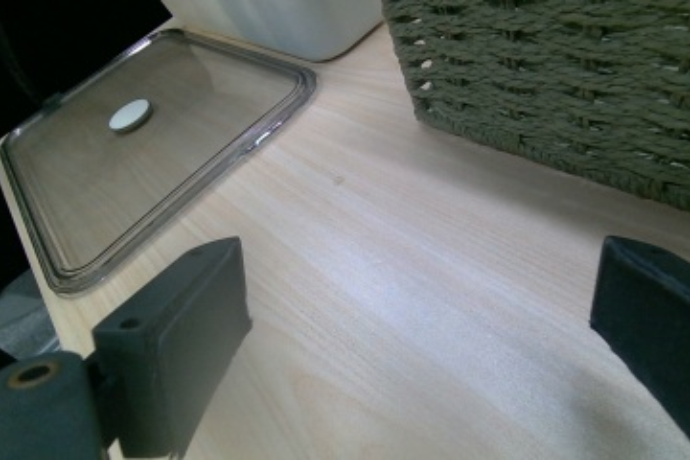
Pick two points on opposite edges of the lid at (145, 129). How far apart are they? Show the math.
Physical size ≈ 20.6 cm
Edge pixels: (29, 229), (240, 48)
Size in the image = √((240 − 29)² + (229 − 48)²) = 278 px
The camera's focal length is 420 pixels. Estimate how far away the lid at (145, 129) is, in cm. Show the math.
Distance = focal length × physical size / size in the image = 420 × 20.6 / 278 = 31.1 cm
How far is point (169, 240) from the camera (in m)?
0.229
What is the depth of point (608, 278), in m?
0.089
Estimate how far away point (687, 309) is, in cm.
6.9
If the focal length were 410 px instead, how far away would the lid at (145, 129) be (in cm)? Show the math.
Distance = focal length × physical size / size in the image = 410 × 20.6 / 278 = 30.4 cm
